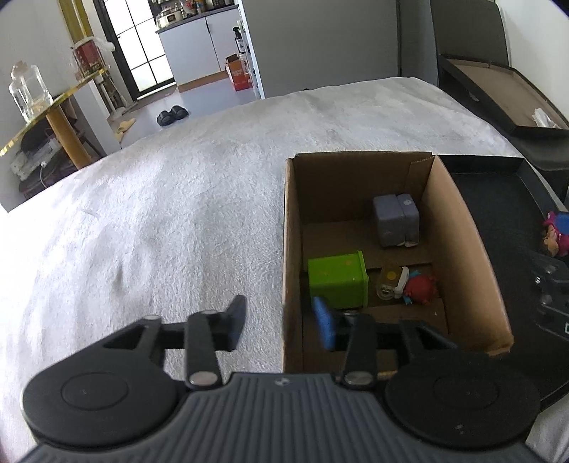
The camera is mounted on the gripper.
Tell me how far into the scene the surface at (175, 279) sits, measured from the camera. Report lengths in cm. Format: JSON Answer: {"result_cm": 29.0}
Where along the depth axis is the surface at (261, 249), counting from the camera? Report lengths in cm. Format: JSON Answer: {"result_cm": 29.9}
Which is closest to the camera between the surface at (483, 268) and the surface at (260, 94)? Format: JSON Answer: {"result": "surface at (483, 268)"}
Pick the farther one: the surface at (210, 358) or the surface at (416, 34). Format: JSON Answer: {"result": "surface at (416, 34)"}
